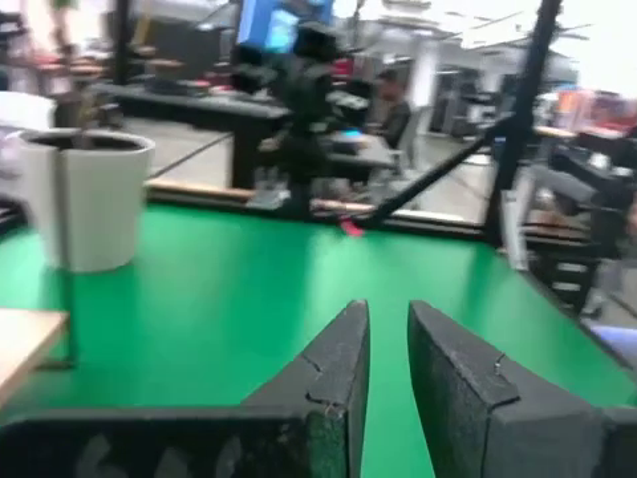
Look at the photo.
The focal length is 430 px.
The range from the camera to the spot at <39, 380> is 33.1 centimetres.
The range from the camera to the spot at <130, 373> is 34.8 centimetres.
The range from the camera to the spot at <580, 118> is 316.1 centimetres.
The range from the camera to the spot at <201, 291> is 48.9 centimetres.
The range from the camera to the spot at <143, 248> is 57.3 centimetres.
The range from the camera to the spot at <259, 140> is 117.4 centimetres.
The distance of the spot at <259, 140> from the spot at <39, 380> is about 92.3 centimetres.
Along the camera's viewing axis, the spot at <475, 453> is 6.2 centimetres out.
